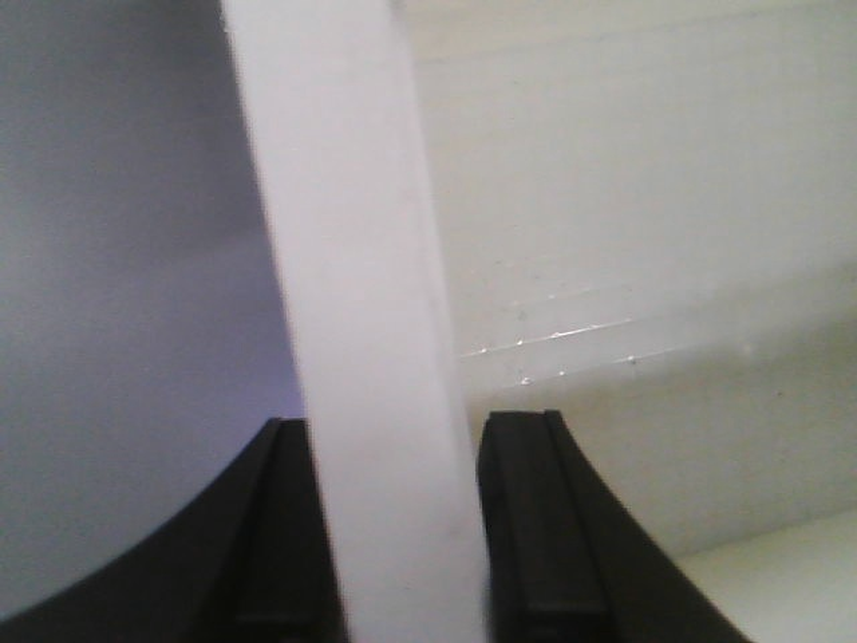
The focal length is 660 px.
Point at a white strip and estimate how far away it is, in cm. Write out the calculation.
Pixel: (326, 81)
Opposite edges: (293, 333), (444, 302)
Apparent size = sqrt((444 - 293)**2 + (333 - 302)**2) = 154 px
True size ~ 1.9 cm
Depth = focal length * true size / apparent size = 660 * 1.9 / 154 = 8.1 cm
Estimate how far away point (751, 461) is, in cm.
32.2
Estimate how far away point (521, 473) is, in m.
0.093
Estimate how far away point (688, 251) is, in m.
0.310
